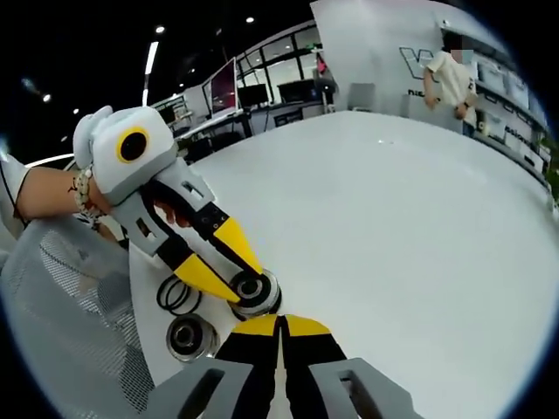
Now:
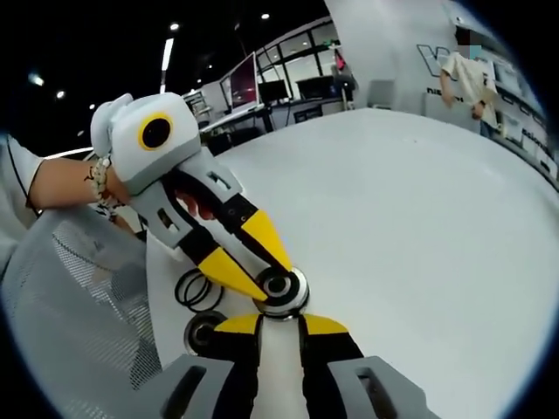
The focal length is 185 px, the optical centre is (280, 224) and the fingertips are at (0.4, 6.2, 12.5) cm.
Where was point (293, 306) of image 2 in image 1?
[265, 307]
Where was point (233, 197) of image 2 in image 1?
[206, 206]
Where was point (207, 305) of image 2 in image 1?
[187, 309]
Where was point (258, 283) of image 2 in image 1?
[231, 286]
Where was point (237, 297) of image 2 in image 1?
[213, 300]
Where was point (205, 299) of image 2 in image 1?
[185, 303]
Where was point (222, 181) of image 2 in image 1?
[196, 190]
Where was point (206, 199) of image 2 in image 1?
[181, 208]
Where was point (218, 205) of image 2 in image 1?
[192, 214]
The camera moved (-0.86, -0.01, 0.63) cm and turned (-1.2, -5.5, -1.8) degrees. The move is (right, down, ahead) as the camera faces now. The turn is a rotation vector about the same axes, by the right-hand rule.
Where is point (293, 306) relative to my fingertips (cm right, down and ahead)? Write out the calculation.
Match in image 1: (265, 307)
Lens distortion: too large to triangulate
Estimated depth ≈ 11.5 cm
Right of the camera ≈ 0.8 cm
Down from the camera ≈ 5.5 cm
From the fingertips = (right, down, depth) − fingertips = (0.8, 5.5, 11.5) − (0.4, 6.2, 12.5) = (0.4, -0.7, -1.0) cm
Would the fingertips close on that exact spot? yes
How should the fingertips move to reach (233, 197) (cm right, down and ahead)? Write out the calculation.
Match in image 1: (206, 206)
Lens distortion: small
With the camera's turn undone = (206, 206) rotated by (1.2, 5.5, 1.8) degrees = (226, 201)
Shift in x = 226 − 233 = -7 px, too small to triangulate
Estimated depth ≈ 13.8 cm
Right of the camera = (x − centre x) × depth / focal length = (233 − 280) × 13.8 / 185 = -3.5 cm
Down from the camera = (y − centre y) × depth / focal length = (197 − 224) × 13.8 / 185 = -2.0 cm
From the fingertips = (right, down, depth) − fingertips = (-3.5, -2.0, 13.8) − (0.4, 6.2, 12.5) = (-3.9, -8.2, 1.3) cm
Would the fingertips close on that exact spot? no
